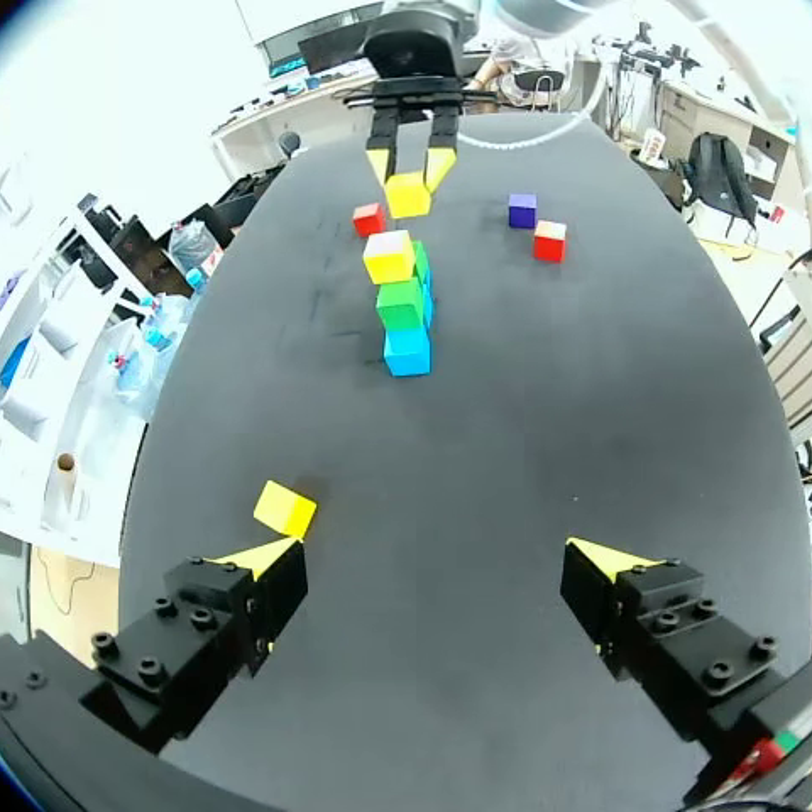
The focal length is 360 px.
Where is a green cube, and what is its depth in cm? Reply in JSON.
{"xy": [400, 305], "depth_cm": 25.3}
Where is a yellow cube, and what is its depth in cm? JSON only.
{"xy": [286, 511], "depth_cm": 22.8}
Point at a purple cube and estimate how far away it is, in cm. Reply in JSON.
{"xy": [523, 203], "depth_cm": 33.6}
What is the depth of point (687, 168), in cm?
114.5
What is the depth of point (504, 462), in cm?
24.8
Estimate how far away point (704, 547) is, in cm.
18.9
